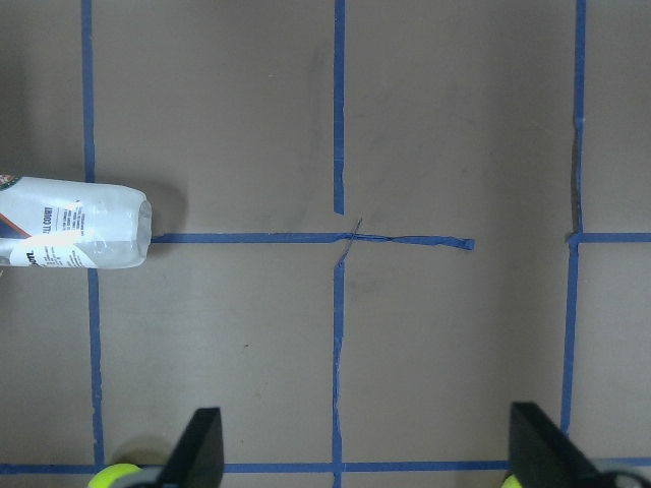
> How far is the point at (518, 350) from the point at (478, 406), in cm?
7.0 cm
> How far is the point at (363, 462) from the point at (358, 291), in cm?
17.7 cm
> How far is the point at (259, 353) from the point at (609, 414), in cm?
36.6 cm
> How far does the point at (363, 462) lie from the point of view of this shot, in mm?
484 mm
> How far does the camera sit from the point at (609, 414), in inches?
19.1 in
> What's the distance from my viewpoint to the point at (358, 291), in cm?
47.3 cm
